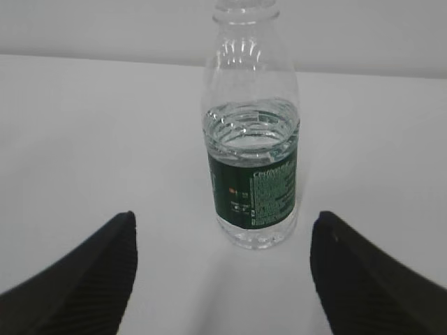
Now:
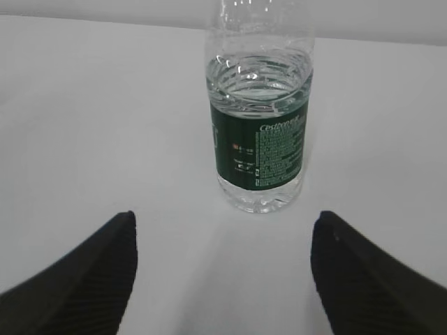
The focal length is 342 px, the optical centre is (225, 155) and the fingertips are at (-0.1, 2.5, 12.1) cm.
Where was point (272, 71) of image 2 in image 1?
[263, 121]
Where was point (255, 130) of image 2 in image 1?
[249, 176]
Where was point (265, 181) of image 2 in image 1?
[261, 220]
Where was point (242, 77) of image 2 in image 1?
[235, 127]
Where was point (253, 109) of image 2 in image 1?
[246, 158]
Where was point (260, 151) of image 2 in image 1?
[254, 195]
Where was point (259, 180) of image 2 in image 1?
[255, 220]
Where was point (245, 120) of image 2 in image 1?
[239, 168]
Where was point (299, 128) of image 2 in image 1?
[290, 171]
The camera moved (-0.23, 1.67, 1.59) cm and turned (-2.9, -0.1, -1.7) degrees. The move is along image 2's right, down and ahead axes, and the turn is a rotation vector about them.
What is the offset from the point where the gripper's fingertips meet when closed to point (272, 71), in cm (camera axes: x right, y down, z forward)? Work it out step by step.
Match in image 1: (263, 121)
Lens distortion: small
With the camera's turn undone = (263, 121) rotated by (2.9, 0.1, 1.7) degrees = (265, 105)
Parallax in y = 105 − 71 = 34 px
Pixels from centre = 105 − 155 = -50 px
Depth = (focal length × move down − pixels from centre × move ahead) / parallax = (342 × 1.67 − (-50) × 1.59) / 34 = (571.14 − (-79.5)) / 34 = 650.64 / 34 = 19.1 cm
Right of the camera = (x − centre x) × depth / focal length = (272 − 225) × 19.1 / 342 = 2.6 cm
Down from the camera = (y − centre y) × depth / focal length = (71 − 155) × 19.1 / 342 = -4.7 cm
Offset = (right, down, depth) − fingertips = (2.6, -4.7, 19.1) − (-0.1, 2.5, 12.1) = (2.7, -7.2, 7.0) cm
Between the fingers? no
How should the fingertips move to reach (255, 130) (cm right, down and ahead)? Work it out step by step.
Match in image 1: (249, 176)
Lens distortion: small
With the camera's turn undone = (249, 176) rotated by (2.9, 0.1, 1.7) degrees = (249, 159)
Parallax in y = 159 − 130 = 29 px
Pixels from centre = 159 − 155 = 4 px
Depth = (focal length × move down − pixels from centre × move ahead) / parallax = (342 × 1.67 − 4 × 1.59) / 29 = (571.14 − 6.36) / 29 = 564.78 / 29 = 19.5 cm
Right of the camera = (x − centre x) × depth / focal length = (255 − 225) × 19.5 / 342 = 1.7 cm
Down from the camera = (y − centre y) × depth / focal length = (130 − 155) × 19.5 / 342 = -1.4 cm
Offset = (right, down, depth) − fingertips = (1.7, -1.4, 19.5) − (-0.1, 2.5, 12.1) = (1.8, -3.9, 7.4) cm
Between the fingers? no
